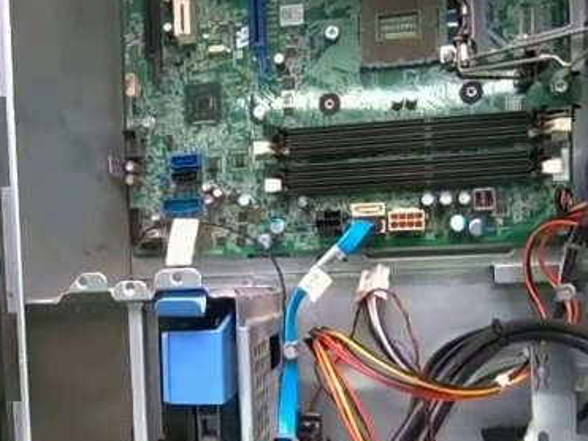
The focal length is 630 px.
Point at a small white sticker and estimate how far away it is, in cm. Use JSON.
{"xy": [317, 279], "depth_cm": 29.8}
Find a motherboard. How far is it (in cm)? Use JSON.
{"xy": [311, 89], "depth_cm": 34.4}
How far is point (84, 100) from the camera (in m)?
0.326
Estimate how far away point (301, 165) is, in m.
0.341
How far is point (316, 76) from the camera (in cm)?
34.4
